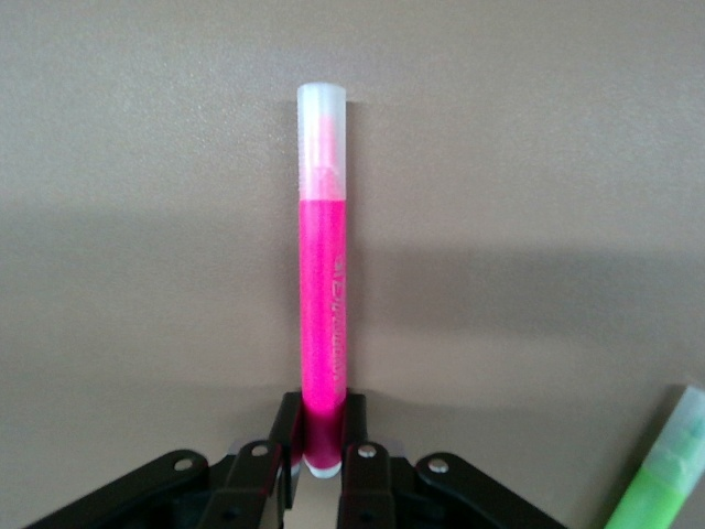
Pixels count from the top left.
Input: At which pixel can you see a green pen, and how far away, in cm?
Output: column 658, row 478, 15.3 cm
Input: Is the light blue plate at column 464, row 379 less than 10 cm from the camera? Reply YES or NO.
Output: not in the image
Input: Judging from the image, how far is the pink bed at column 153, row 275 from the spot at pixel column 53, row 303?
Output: not in this picture
